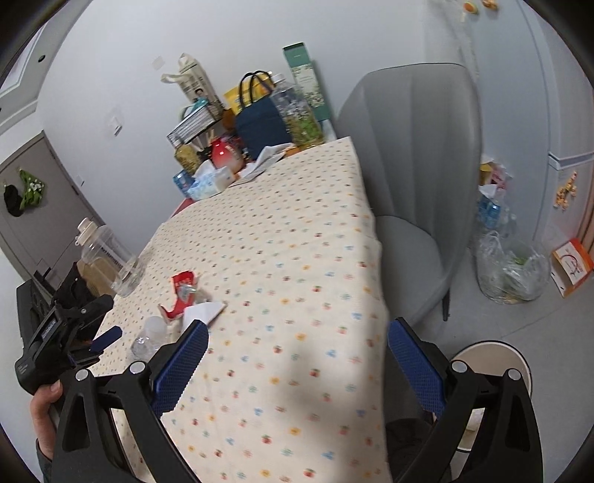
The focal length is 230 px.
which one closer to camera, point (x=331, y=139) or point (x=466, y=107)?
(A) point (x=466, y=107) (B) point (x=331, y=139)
(A)

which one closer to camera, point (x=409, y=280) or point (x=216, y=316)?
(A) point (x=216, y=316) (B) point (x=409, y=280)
(A)

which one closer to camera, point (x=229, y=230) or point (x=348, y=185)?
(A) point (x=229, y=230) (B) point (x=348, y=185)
(B)

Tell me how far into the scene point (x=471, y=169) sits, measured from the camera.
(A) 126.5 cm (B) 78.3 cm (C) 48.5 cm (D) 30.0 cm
(D)

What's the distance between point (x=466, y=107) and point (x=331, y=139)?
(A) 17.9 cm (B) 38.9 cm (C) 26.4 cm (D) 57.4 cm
(B)

